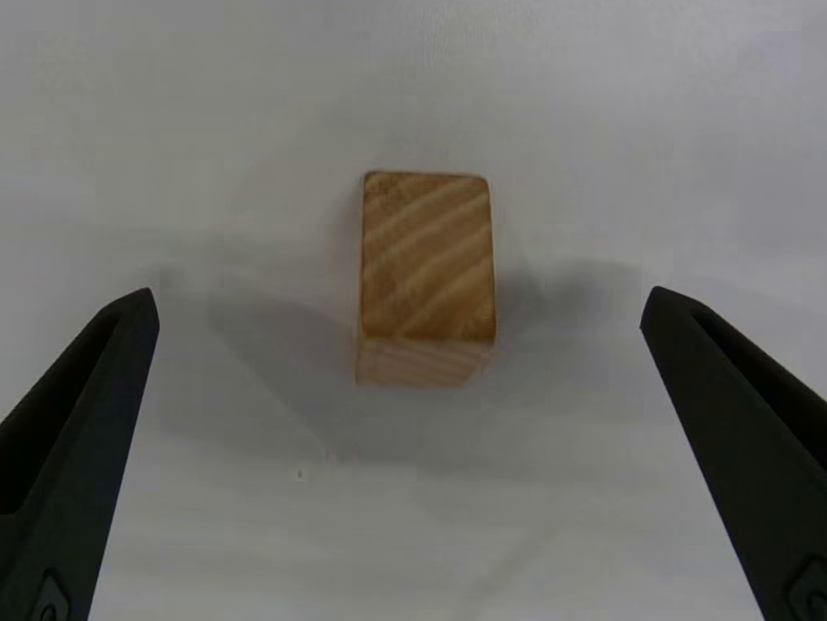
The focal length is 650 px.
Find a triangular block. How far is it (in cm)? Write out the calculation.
Location: (426, 275)
Opposite edges: (358, 277), (495, 282)
Apparent span = √((495 − 358)² + (282 − 277)²) = 137 px
Actual span ≈ 2.5 cm
Distance = focal length × actual span ÷ apparent span = 650 × 2.5 ÷ 137 = 11.9 cm
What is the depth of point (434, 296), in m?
0.118
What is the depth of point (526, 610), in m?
0.186
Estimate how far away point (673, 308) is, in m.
0.113
